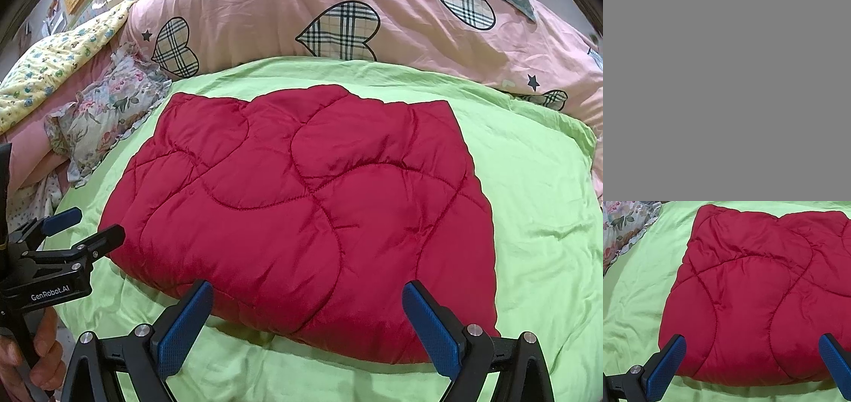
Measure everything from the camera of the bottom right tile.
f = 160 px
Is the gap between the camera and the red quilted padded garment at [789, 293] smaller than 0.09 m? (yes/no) No.
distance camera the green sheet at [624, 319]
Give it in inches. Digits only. 12.6
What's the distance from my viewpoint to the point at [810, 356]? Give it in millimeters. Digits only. 149
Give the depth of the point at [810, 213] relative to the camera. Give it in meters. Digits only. 0.248
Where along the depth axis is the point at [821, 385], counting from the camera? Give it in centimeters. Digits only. 19.7
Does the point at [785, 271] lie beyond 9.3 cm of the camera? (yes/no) Yes.
